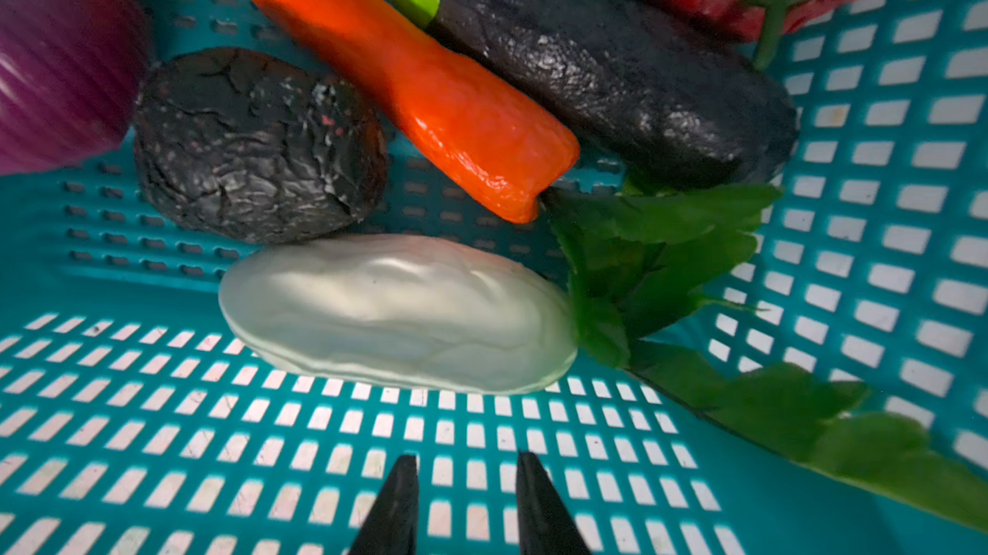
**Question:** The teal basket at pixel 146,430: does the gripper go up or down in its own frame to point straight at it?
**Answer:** The gripper should go down.

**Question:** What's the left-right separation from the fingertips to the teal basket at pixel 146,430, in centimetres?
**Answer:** Something like 11.5 cm left.

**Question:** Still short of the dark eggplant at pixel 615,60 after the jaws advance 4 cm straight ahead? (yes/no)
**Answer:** yes

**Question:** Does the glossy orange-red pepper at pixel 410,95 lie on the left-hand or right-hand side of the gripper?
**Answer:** From what I can see, left.

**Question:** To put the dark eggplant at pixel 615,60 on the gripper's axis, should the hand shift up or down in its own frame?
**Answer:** Shift up.

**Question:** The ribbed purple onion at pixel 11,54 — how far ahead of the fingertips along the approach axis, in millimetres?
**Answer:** About 53 mm along the axis.

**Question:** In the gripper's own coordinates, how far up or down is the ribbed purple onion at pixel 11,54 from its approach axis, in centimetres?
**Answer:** It's 8.7 cm up.

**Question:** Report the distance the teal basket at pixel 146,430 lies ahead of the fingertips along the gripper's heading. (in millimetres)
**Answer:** Approximately 38 mm.

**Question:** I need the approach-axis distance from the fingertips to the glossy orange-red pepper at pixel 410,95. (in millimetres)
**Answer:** Still 76 mm.

